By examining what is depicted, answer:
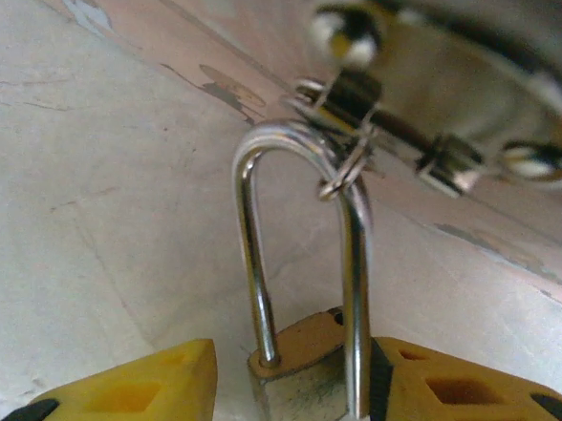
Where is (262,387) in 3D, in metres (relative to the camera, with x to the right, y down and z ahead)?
(-0.004, 0.037, 0.078)

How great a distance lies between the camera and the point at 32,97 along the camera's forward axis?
0.09m

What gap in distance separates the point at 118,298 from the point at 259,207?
4.4cm

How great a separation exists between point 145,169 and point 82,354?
2.03 inches

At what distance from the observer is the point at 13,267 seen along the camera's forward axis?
9.5 cm

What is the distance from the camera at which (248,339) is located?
0.334ft

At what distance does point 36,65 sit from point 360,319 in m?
0.10

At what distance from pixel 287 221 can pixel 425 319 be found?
0.161 feet

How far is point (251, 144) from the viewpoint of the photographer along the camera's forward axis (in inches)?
2.52

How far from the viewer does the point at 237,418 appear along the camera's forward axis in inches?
4.04

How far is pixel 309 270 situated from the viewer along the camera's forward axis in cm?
10.2

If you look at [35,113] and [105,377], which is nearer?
[105,377]

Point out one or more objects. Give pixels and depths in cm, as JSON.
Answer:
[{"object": "padlock", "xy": [294, 384], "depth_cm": 8.0}]

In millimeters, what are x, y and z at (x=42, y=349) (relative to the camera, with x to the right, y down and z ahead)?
(-62, 36, 97)

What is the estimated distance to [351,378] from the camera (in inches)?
3.04

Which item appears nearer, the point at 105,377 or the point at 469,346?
the point at 105,377

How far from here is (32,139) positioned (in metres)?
0.09
